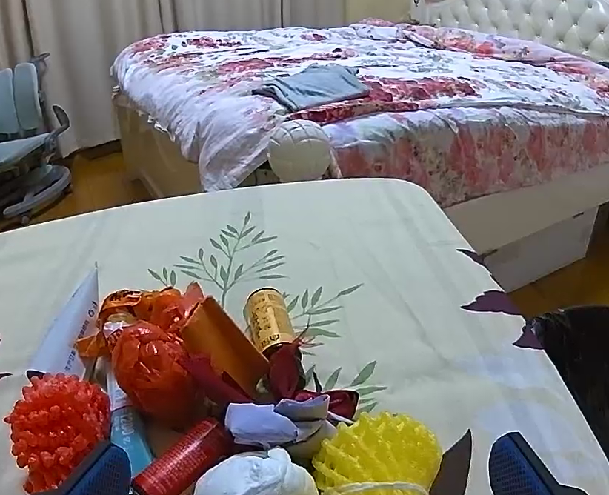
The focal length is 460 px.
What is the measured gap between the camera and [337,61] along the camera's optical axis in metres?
1.231

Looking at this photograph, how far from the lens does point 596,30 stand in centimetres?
171.3

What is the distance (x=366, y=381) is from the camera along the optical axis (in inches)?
9.41

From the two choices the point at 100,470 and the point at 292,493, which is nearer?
the point at 100,470

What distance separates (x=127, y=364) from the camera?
200mm

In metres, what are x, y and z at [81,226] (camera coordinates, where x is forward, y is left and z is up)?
(0.425, 0.226, 0.028)

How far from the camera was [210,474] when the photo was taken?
0.503 feet

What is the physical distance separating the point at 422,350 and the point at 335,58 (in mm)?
1179

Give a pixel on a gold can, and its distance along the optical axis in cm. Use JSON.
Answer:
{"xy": [268, 320], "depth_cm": 25.2}

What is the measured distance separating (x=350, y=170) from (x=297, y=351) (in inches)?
21.62

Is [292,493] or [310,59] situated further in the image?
[310,59]

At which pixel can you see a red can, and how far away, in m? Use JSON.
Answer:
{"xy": [183, 464], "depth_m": 0.171}

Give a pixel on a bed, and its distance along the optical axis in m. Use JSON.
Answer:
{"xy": [375, 116], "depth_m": 0.771}

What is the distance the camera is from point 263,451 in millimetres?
160

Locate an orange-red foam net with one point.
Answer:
[53, 431]

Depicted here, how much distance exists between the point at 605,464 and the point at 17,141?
8.454ft

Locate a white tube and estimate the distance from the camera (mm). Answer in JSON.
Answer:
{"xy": [72, 327], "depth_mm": 245}

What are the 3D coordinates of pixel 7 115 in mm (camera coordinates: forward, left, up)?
(2017, 1590, 778)

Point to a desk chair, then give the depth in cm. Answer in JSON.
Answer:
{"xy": [20, 146], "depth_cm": 196.5}

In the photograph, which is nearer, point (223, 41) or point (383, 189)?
point (383, 189)

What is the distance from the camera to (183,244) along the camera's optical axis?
1.231 ft

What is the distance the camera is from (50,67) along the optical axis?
7.493 ft

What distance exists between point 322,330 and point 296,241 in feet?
0.366
